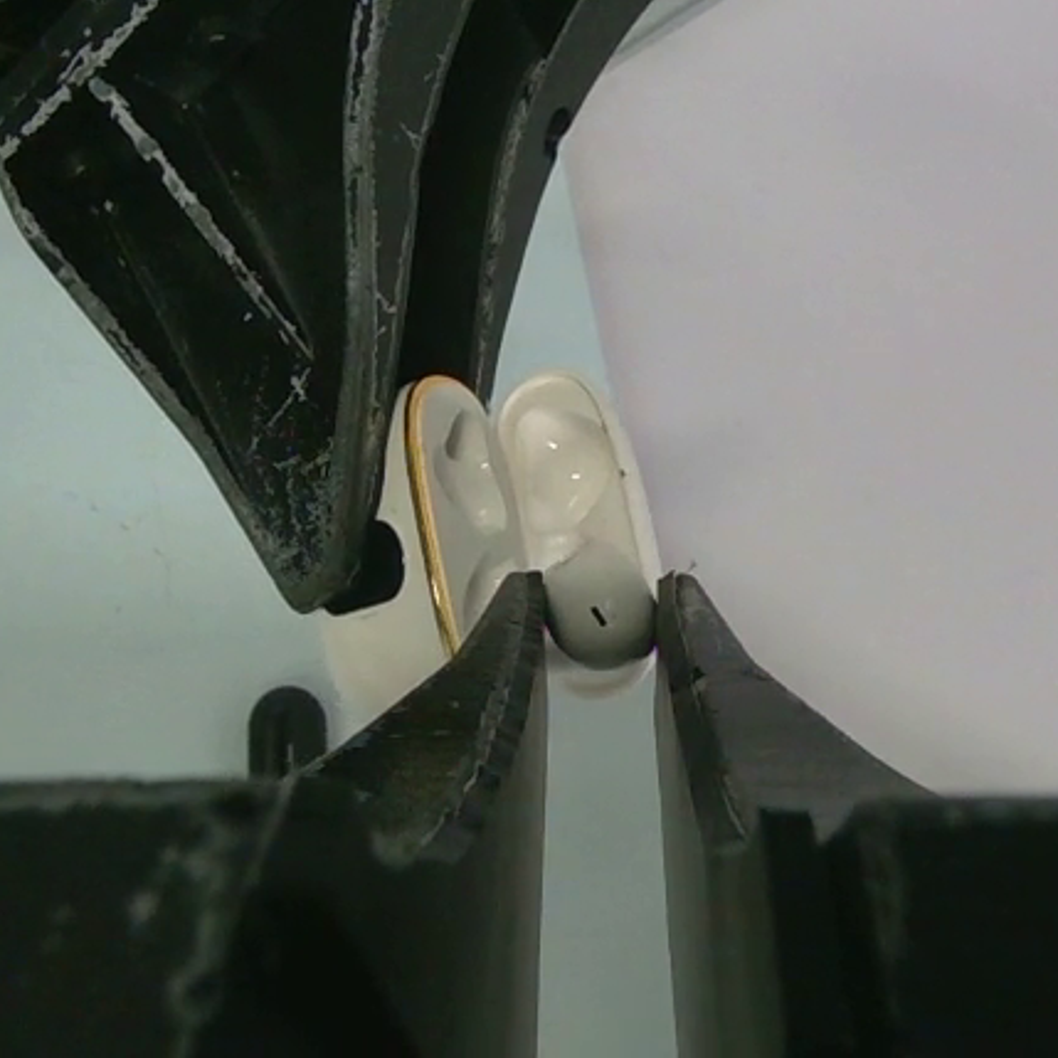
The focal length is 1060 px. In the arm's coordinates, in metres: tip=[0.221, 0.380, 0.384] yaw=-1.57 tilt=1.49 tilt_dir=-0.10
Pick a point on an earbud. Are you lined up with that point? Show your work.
Earbud: at (602, 607)
Going straight down, the gripper lands at: (604, 592)
Error right in the image ~ -0.004 m
Error up in the image ~ -0.005 m
Image right, in the arm's axes = (cos(yaw), sin(yaw)) = (cos(-1.57), sin(-1.57)) = (0.001, -1.000)
Image up, in the arm's axes = (-sin(yaw), cos(yaw)) = (1.000, 0.001)
Move = error right * image right + error up * image up = -0.004 * (0.001, -1.000) + (-0.005) * (1.000, 0.001) = (-0.005, 0.004) m
Target = tip + move = (0.221, 0.380) + (-0.005, 0.004) = (0.216, 0.384) m
Distance to move = sqrt((-0.005)**2 + 0.004**2) = 0.006 m
Lined up (within 0.02 m)? 0.006 < 0.02, so yes
